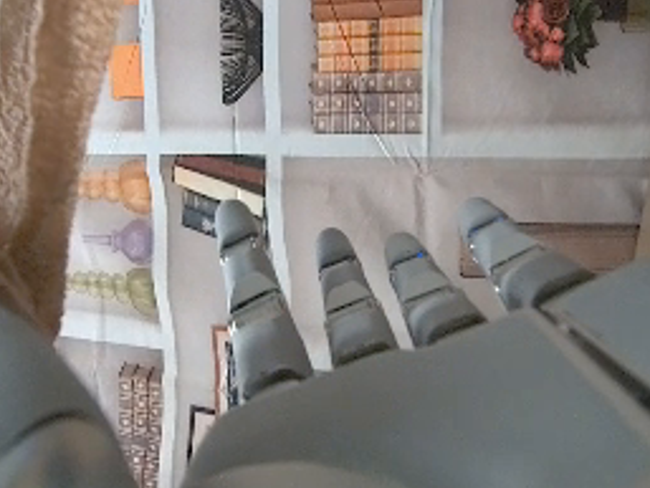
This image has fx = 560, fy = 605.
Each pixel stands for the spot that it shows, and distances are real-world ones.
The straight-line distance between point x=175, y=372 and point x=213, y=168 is 22.8 cm.
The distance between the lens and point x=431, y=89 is 53.4 cm.
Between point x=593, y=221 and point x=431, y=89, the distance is 18.2 cm.
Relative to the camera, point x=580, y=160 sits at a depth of 52.2 cm.
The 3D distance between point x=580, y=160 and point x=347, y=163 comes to 20.9 cm.
